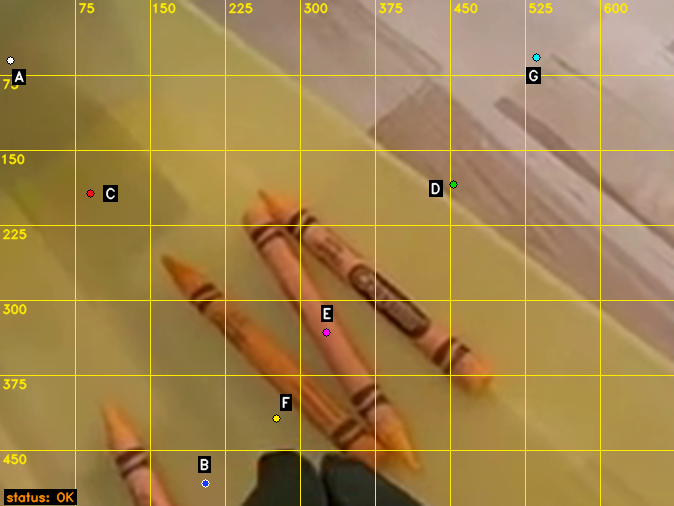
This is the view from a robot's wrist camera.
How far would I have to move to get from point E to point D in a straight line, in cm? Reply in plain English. Point E and point D are 6.1 cm apart.
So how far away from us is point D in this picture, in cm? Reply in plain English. The z-distance from the camera to point D is 29.0 cm.
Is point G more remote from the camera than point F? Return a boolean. true
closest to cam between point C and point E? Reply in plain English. Measured from the camera, the closer of point C and point E is point E.
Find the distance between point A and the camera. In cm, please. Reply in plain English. The photo places point A at a depth of 29.9 cm.
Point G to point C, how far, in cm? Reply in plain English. Point G and point C are 14.6 cm apart.
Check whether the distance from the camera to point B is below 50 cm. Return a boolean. true
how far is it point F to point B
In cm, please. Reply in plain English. A straight line from point F to point B would be 2.6 cm long.
